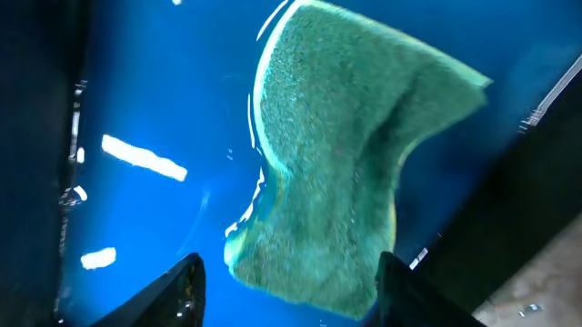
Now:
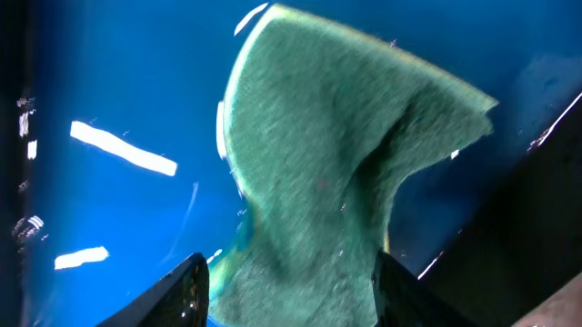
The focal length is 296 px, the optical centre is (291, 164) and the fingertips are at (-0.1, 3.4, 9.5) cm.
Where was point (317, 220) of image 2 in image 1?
[333, 183]
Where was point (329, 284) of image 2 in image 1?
[342, 248]
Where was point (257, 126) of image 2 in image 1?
[286, 96]
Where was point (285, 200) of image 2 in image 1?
[306, 163]
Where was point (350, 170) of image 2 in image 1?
[363, 137]
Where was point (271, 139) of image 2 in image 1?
[297, 108]
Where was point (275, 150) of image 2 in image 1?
[299, 117]
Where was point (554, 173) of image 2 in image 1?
[546, 148]
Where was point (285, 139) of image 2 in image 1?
[309, 108]
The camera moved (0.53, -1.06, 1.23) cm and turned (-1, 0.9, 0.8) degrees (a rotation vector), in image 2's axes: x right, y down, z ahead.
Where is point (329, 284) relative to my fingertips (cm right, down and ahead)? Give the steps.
In image 1: (342, 248)
Lens distortion: small
With the camera's turn undone = (342, 248) rotated by (1, -0.9, -0.8) degrees = (338, 242)
Parallax in y = 242 - 284 = -42 px
Pixels from centre = 242 - 164 = 78 px
Depth = (focal length * move down - pixels from centre * move ahead) / parallax = (296 * (-1.06) - 78 * 1.23) / (-42) = (-313.76 - 95.94) / (-42) = -409.7 / (-42) = 9.8 cm
Right of the camera = (x - centre x) * depth / focal length = (329 - 291) * 9.8 / 296 = 1.3 cm
Down from the camera = (y - centre y) * depth / focal length = (284 - 164) * 9.8 / 296 = 4.0 cm
Offset = (right, down, depth) - fingertips = (1.3, 4.0, 9.8) - (-0.1, 3.4, 9.5) = (1.4, 0.6, 0.3) cm
Would closing now pinch that exact spot? yes
